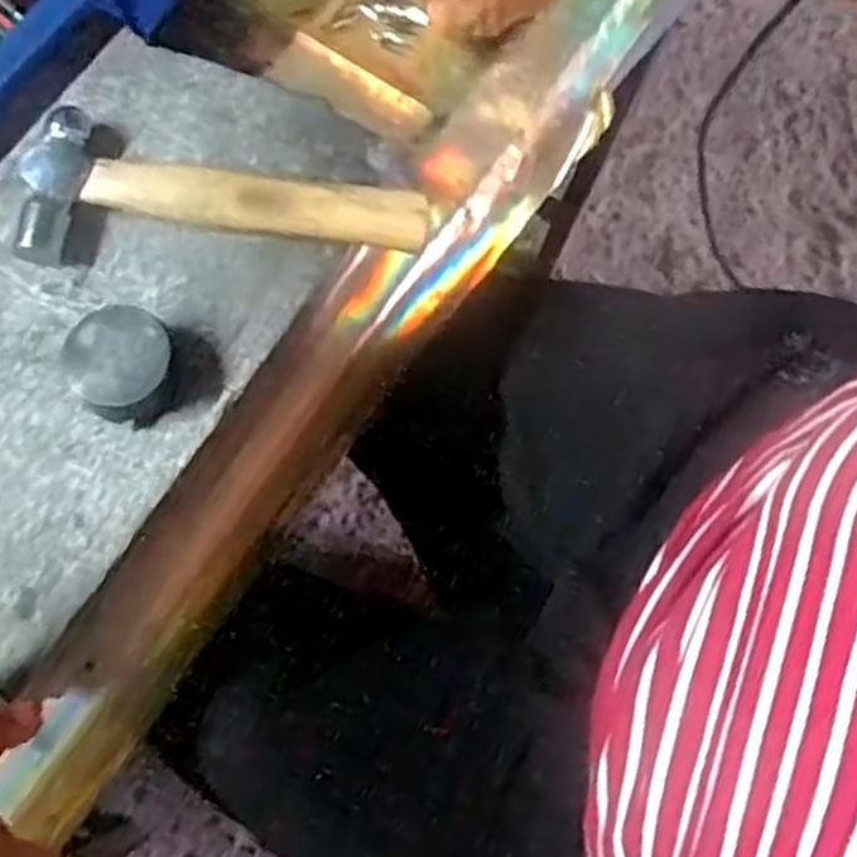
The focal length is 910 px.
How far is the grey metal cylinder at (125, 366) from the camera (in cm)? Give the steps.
Opposite edges: (119, 305), (119, 423)
Actual size ≈ 4.2 cm
Size in pixels = 423 − 305 = 118 px
Depth = focal length × actual size ÷ size in pixels = 910 × 4.2 ÷ 118 = 32.4 cm
